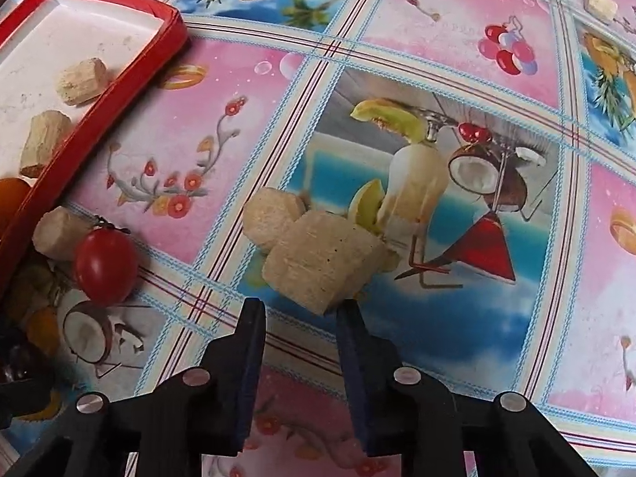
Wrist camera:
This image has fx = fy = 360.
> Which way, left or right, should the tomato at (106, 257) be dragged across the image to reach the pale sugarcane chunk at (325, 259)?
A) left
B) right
B) right
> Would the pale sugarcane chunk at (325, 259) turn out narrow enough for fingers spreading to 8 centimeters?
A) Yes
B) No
A) Yes
